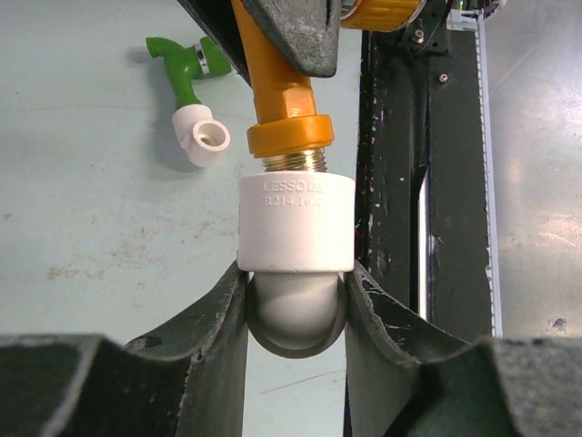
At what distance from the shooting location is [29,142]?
1.268 ft

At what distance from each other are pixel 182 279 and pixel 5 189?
18.9cm

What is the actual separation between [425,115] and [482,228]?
0.133 metres

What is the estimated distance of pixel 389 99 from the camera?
413mm

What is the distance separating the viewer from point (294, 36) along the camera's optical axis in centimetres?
10.6

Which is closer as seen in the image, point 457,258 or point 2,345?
point 2,345

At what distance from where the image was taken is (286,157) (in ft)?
0.389

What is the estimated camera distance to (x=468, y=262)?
14.49 inches

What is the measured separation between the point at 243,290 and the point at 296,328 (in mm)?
19

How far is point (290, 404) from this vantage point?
33.2 centimetres

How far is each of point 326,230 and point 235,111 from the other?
1.052 feet

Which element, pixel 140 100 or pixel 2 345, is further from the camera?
pixel 140 100

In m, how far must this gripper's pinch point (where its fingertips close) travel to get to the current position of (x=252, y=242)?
0.038

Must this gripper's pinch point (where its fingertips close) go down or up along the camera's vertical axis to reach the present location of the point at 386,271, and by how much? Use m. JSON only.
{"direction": "down", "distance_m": 0.032}

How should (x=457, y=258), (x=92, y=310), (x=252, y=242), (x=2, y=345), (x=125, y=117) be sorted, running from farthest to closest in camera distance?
(x=125, y=117)
(x=457, y=258)
(x=92, y=310)
(x=252, y=242)
(x=2, y=345)

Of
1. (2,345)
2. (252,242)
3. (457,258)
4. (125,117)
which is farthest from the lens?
(125,117)

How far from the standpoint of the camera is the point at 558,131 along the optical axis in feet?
1.356

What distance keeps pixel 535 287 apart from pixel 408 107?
21.9 cm

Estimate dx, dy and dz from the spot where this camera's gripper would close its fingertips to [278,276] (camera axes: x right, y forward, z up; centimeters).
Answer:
(-0.7, -3.5, 0.1)

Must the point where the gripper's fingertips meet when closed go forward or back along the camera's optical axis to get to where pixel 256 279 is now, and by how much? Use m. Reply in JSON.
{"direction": "back", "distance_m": 0.029}

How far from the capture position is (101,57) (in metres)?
0.416

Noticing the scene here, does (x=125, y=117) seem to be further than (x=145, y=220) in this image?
Yes

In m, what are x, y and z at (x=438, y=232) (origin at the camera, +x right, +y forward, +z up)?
(0.144, 0.375, -0.014)

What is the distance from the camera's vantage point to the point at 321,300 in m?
0.115

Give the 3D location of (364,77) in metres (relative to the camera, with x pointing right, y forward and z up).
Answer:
(0.080, 0.426, 0.154)

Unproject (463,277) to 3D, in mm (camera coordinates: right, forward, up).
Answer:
(164, 364, -56)

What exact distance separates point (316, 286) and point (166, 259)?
0.275m
